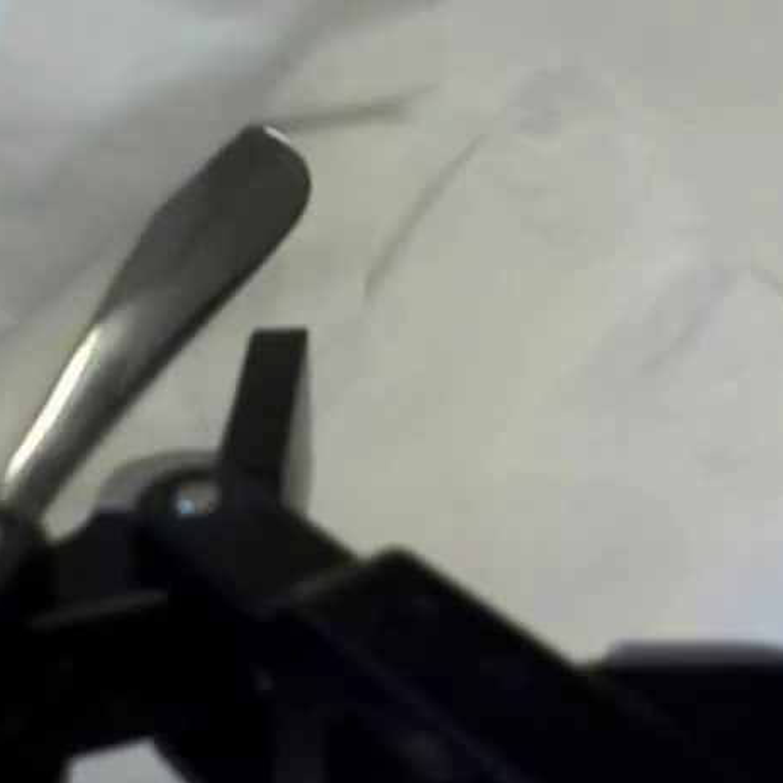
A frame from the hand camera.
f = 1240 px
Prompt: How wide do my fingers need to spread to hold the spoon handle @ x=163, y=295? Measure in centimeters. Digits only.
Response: 1.5

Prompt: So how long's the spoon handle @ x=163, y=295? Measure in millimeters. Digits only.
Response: 64

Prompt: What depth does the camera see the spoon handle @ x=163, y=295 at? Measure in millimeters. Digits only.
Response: 187

